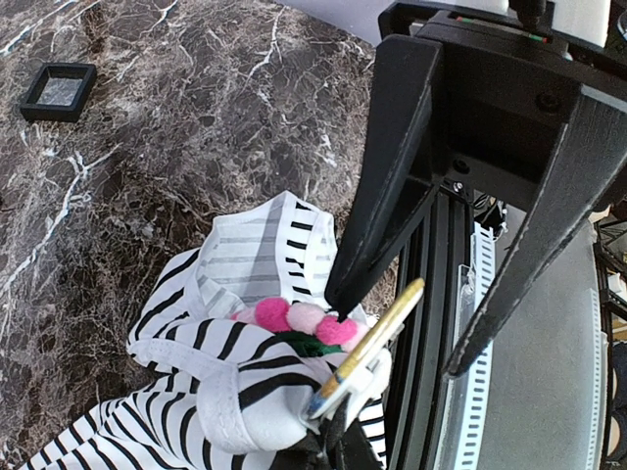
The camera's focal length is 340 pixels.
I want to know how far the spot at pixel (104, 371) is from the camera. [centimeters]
Approx. 21.3 centimeters

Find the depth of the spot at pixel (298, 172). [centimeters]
Approx. 34.5 centimeters

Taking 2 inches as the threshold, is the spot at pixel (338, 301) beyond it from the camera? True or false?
True

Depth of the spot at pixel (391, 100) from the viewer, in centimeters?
Approx. 8.3 centimeters

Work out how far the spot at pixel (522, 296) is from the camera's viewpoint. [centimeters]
Approx. 6.4 centimeters

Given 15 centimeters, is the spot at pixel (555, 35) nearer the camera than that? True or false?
True

